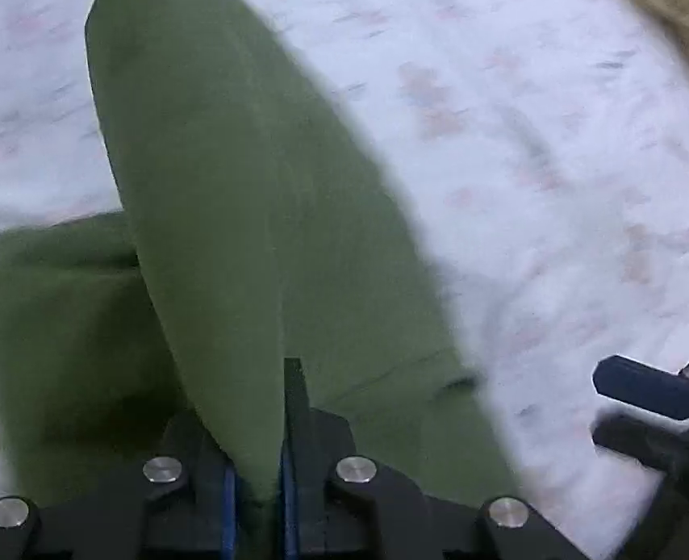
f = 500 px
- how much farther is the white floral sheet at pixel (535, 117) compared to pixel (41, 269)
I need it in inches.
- Approximately 7.7 in.
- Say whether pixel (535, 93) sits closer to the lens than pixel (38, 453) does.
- No.
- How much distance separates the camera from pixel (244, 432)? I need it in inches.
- Approximately 3.5 in.
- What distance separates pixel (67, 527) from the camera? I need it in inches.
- Approximately 2.5 in.
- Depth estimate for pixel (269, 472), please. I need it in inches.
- Approximately 3.4 in.
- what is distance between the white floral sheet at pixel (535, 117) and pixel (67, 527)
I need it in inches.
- Approximately 18.5 in.
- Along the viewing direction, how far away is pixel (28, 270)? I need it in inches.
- Approximately 9.1 in.
